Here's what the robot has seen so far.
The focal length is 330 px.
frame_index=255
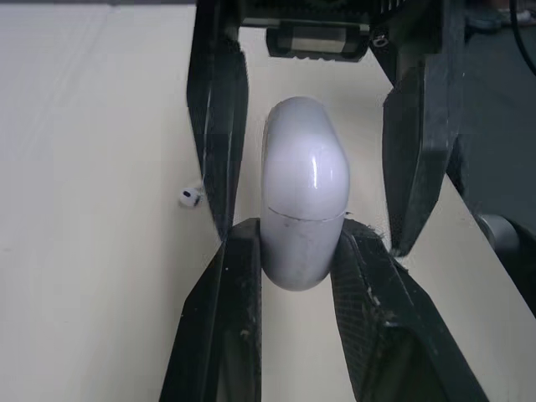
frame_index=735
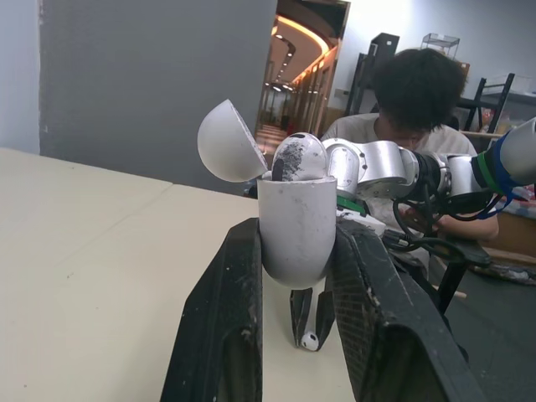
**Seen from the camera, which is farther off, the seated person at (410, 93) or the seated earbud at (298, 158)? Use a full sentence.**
Between the seated person at (410, 93) and the seated earbud at (298, 158), the greater distance from the camera belongs to the seated person.

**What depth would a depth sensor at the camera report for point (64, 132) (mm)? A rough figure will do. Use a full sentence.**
Point (64, 132) appears at a camera distance of 811 millimeters.

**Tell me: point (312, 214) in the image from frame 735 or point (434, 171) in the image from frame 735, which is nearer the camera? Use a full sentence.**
The nearer to the camera, of point (312, 214) in the image from frame 735 and point (434, 171) in the image from frame 735, is point (312, 214) in the image from frame 735.

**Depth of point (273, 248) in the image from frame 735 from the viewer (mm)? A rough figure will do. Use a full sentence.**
The depth of point (273, 248) in the image from frame 735 is 85 millimeters.

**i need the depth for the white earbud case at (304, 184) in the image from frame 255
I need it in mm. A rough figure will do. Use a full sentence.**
Measured from the camera, the white earbud case at (304, 184) in the image from frame 255 is 70 millimeters away.

